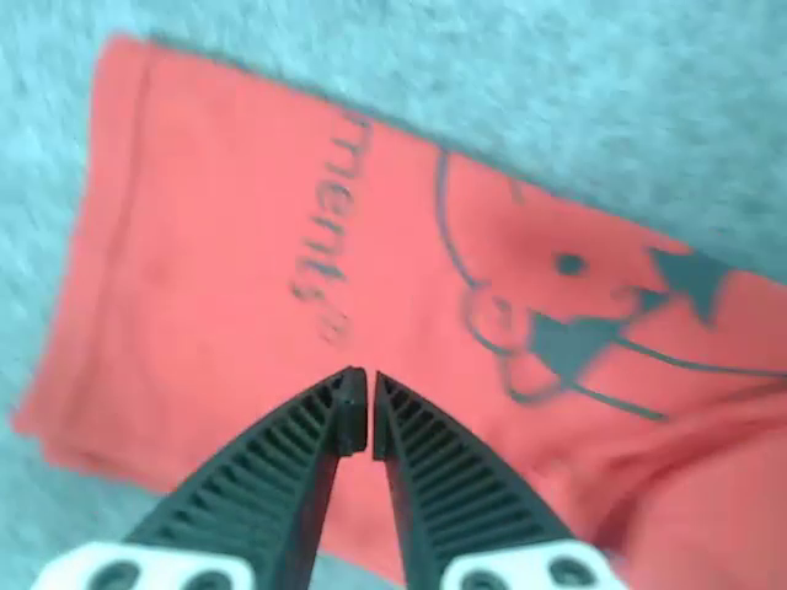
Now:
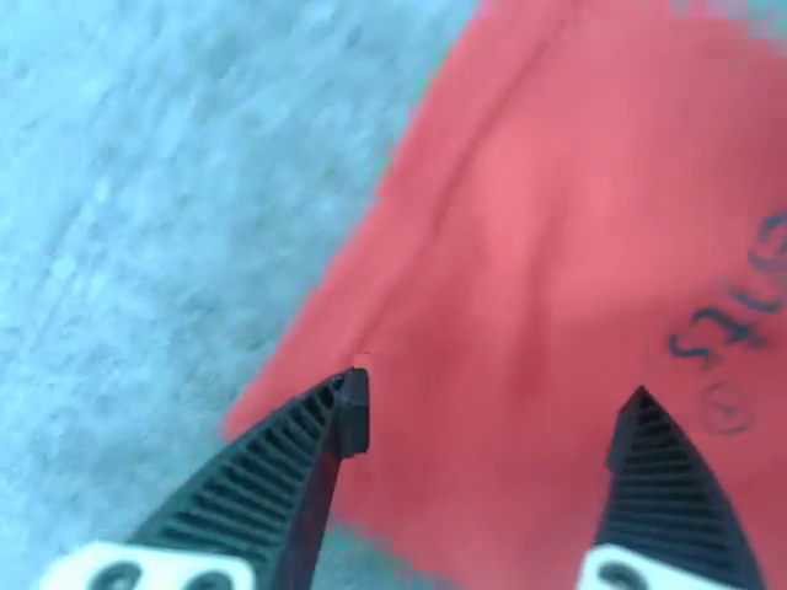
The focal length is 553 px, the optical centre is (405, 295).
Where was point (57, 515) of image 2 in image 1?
out of view
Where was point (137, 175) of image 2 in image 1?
out of view
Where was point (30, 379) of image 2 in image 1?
out of view
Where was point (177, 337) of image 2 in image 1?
out of view
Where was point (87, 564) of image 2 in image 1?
on the gripper
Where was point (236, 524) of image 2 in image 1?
on the gripper
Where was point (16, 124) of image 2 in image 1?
out of view
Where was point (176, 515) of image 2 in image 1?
on the gripper
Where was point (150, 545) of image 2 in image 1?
on the gripper
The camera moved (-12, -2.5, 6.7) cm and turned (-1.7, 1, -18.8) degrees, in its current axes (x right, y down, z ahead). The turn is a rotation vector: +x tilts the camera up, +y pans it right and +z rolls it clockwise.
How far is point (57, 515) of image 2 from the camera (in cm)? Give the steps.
Match in image 1: out of view, so can't triangulate
Depth ≈ 15.4 cm
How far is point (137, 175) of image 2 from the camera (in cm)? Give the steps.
Match in image 1: out of view, so can't triangulate
Depth ≈ 14.4 cm
